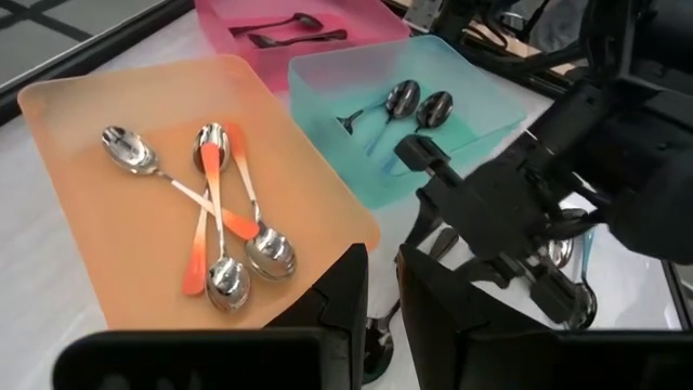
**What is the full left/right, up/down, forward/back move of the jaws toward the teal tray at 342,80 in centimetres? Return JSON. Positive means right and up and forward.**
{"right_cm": -2, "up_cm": 4, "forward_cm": 37}

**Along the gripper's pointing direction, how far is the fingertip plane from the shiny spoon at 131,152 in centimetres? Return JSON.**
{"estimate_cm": 21}

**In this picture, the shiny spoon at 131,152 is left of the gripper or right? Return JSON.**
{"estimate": "left"}

